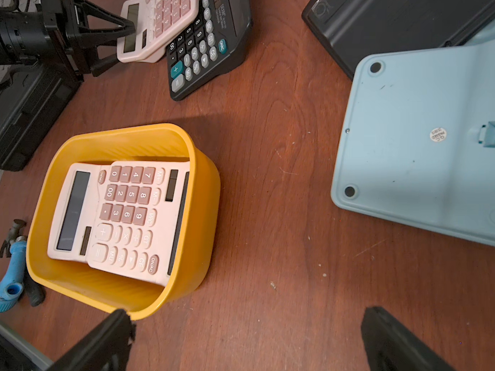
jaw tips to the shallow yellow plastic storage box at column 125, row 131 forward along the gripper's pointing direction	18.6 cm
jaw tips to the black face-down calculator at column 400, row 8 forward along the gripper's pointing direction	16.3 cm
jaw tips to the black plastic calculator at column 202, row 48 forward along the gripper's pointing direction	27.1 cm
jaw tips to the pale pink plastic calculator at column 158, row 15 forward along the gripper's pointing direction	33.1 cm
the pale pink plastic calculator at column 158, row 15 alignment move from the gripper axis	12.8 cm left, then 13.4 cm up
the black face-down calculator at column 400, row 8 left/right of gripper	right
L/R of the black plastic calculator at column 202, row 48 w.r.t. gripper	left
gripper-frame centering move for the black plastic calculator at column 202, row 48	5.9 cm left, then 9.5 cm up
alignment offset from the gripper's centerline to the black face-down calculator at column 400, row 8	11.7 cm right, then 11.9 cm up
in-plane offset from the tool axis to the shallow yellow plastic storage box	13.1 cm left, then 2.2 cm up
